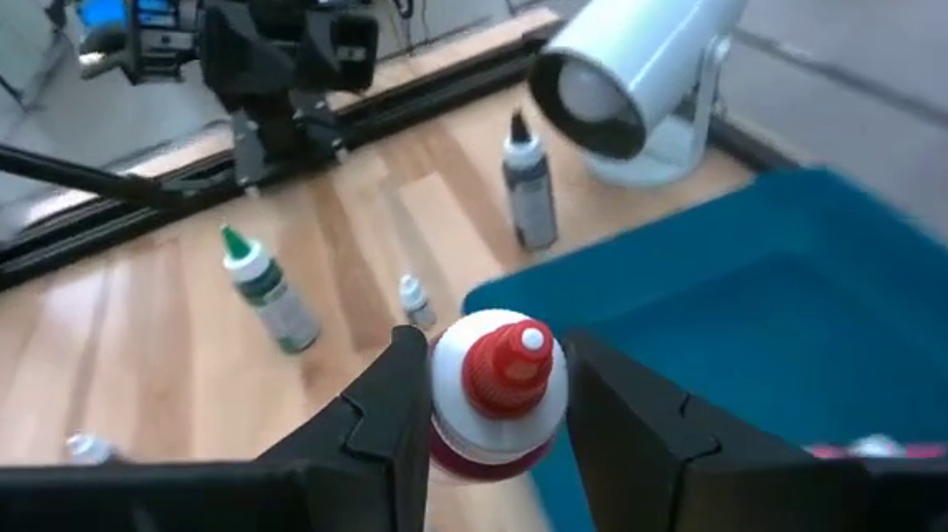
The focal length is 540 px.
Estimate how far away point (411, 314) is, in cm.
40.2
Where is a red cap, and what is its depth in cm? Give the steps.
Pixel: (506, 375)
Endpoints: (463, 369), (551, 369)
Apparent size = 551 - 463 = 88 px
Physical size: about 1.5 cm
Depth = focal length * physical size / apparent size = 540 * 1.5 / 88 = 9.2 cm
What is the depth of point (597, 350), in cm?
9.3
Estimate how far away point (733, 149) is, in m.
0.463
